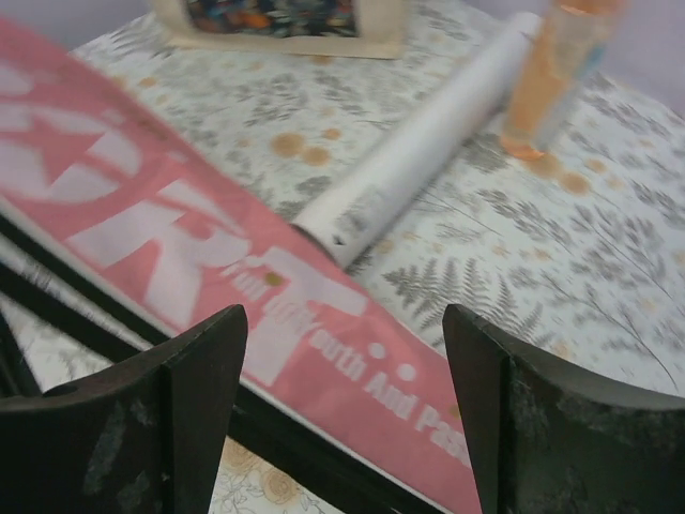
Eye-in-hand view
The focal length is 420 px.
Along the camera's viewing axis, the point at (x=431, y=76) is 53.9 centimeters out.
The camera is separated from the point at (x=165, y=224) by 28.0 centimeters.
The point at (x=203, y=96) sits 54.2 centimeters from the camera.
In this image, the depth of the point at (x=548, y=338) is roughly 36.4 centimeters.
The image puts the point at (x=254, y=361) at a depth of 25.3 centimeters.
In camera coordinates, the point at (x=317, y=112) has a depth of 51.6 centimeters.
